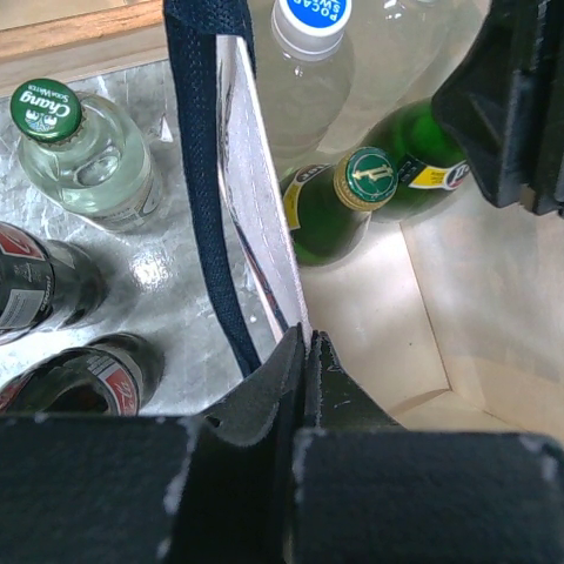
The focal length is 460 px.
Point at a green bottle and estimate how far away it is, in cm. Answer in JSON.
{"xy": [431, 165], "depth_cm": 25.7}
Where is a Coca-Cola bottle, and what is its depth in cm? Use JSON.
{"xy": [19, 282], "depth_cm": 19.4}
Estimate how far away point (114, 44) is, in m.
0.321
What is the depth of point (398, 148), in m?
0.262
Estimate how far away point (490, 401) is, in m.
0.354
